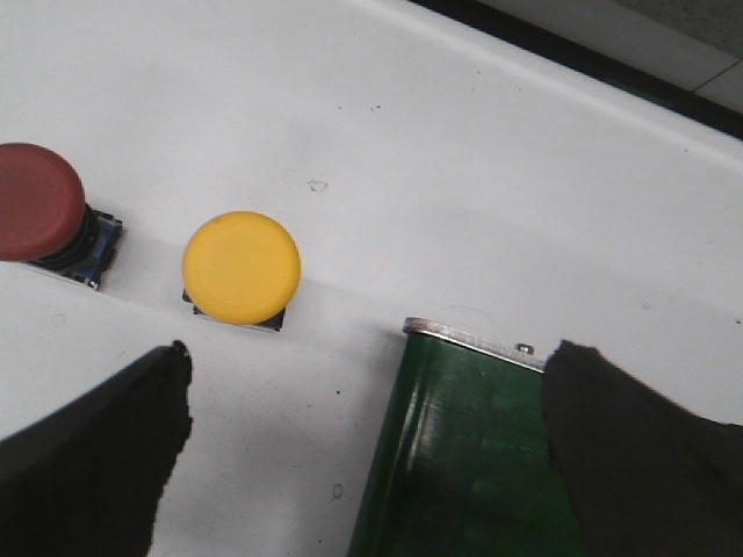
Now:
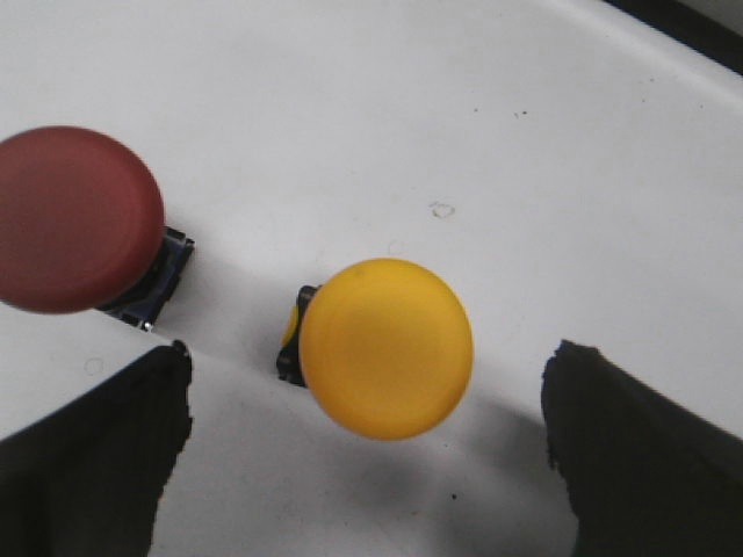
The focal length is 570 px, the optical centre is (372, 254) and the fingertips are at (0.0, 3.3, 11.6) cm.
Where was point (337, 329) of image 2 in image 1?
[204, 257]
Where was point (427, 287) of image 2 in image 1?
[265, 226]
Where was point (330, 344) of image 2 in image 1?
[200, 266]
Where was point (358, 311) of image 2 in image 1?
[217, 245]
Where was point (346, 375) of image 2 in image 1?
[212, 284]
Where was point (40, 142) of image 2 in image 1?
out of view
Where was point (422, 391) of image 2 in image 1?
[263, 291]
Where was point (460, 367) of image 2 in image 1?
[289, 275]
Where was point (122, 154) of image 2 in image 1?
[49, 156]
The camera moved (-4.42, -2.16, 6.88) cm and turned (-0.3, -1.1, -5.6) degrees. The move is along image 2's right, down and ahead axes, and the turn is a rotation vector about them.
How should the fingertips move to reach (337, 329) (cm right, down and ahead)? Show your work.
In image 1: (204, 257)
Lens distortion: small
With the camera's turn undone = (204, 257) rotated by (0.3, 1.1, 5.6) degrees = (216, 238)
Parallax in x = 216 - 337 = -121 px
Pixels from centre = 216 - 372 = -156 px
Depth = (focal length * move right - pixels from centre * move ahead) / parallax = (570 * (-4.42) - (-156) * 6.88) / (-121) = (-2519.4 - (-1073.28)) / (-121) = -1446.12 / (-121) = 12.0 cm
Right of the camera = (x - centre x) * depth / focal length = (337 - 372) * 12.0 / 570 = -0.7 cm
Down from the camera = (y - centre y) * depth / focal length = (329 - 254) * 12.0 / 570 = 1.6 cm
Offset = (right, down, depth) - fingertips = (-0.7, 1.6, 12.0) - (0.0, 3.3, 11.6) = (-0.7, -1.7, 0.4) cm
If I closed now, would that point be between the fingertips? maybe
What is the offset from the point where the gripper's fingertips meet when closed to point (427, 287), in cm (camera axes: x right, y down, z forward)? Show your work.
In image 1: (265, 226)
Lens distortion: small
With the camera's turn undone = (265, 226) rotated by (0.3, 1.1, 5.6) degrees = (280, 213)
Parallax in x = 280 - 427 = -147 px
Pixels from centre = 280 - 372 = -92 px
Depth = (focal length * move right - pixels from centre * move ahead) / parallax = (570 * (-4.42) - (-92) * 6.88) / (-147) = (-2519.4 - (-632.96)) / (-147) = -1886.44 / (-147) = 12.8 cm
Right of the camera = (x - centre x) * depth / focal length = (427 - 372) * 12.8 / 570 = 1.2 cm
Down from the camera = (y - centre y) * depth / focal length = (287 - 254) * 12.8 / 570 = 0.7 cm
Offset = (right, down, depth) - fingertips = (1.2, 0.7, 12.8) - (0.0, 3.3, 11.6) = (1.2, -2.6, 1.2) cm
If I closed now, would that point be between the fingertips? no
